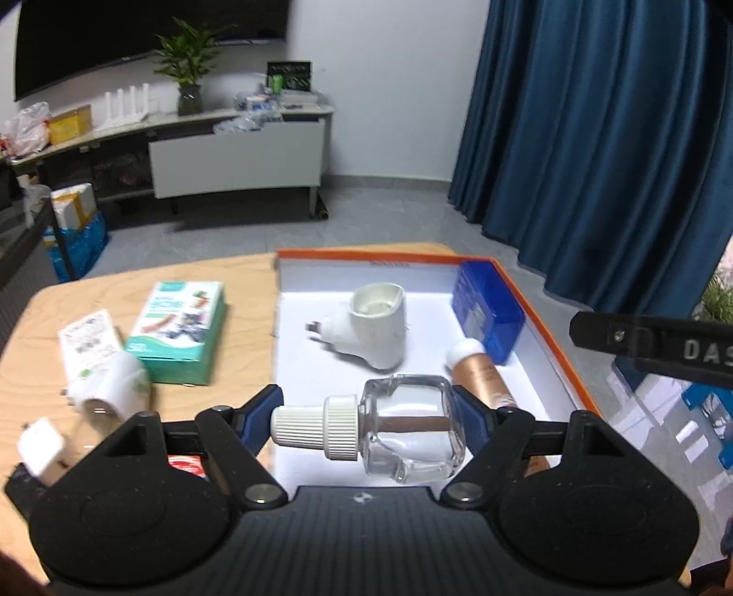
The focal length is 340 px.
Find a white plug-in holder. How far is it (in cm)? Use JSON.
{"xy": [375, 327], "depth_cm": 23.7}
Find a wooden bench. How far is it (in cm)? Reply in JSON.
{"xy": [247, 293], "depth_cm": 33.1}
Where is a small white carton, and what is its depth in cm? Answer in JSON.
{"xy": [86, 343], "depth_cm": 21.6}
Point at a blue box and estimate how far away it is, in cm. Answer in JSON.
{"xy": [489, 309], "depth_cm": 26.1}
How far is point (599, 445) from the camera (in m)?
0.074
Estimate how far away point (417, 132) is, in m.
1.507
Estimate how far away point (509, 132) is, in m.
1.204
